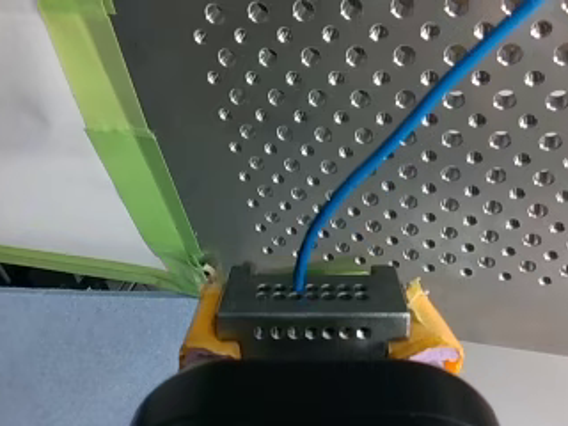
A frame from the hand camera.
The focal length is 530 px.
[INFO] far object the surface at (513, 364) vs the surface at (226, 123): surface at (513, 364)
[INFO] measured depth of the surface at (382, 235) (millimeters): 304
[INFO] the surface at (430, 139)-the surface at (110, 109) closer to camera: surface at (430, 139)
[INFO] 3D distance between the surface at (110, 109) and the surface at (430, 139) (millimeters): 173
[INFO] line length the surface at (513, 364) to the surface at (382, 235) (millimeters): 146
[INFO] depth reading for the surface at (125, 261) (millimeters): 421
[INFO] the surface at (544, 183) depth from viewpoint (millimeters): 248
